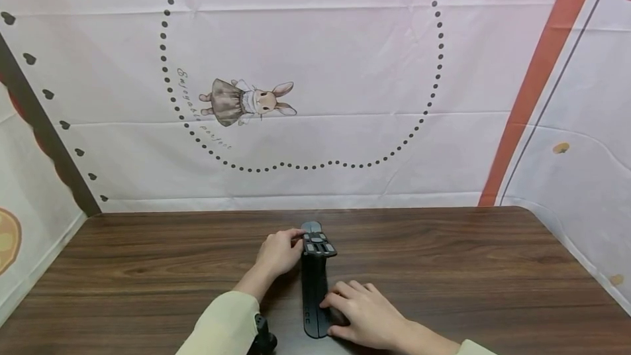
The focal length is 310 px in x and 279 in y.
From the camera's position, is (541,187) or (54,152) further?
(541,187)

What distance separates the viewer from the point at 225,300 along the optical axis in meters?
0.409

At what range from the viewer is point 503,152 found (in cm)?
65.8

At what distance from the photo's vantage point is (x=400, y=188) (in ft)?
2.283

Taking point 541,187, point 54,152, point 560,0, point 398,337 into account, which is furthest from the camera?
point 541,187

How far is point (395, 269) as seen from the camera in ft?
1.890

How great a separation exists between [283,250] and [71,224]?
1.531 feet

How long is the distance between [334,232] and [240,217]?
20.6cm

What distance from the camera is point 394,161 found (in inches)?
26.15

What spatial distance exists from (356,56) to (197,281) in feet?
1.712

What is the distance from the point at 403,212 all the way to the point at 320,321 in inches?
13.43

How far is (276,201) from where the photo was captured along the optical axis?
699 millimetres

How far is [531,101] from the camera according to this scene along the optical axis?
59.5cm

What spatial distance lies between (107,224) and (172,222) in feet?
0.455

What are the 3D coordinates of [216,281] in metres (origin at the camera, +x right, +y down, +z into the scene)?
(-0.176, 0.205, 0.559)

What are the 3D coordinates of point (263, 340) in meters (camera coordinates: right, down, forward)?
(-0.070, 0.245, 0.427)

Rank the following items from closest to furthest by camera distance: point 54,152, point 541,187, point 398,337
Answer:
point 398,337
point 54,152
point 541,187

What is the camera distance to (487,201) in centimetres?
72.4

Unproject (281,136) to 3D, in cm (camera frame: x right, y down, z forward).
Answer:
(-6.8, -9.1, 62.5)

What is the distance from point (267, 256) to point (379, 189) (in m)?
0.316

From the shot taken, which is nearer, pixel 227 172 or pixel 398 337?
pixel 398 337

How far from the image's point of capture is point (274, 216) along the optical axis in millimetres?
686

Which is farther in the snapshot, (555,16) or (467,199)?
(467,199)
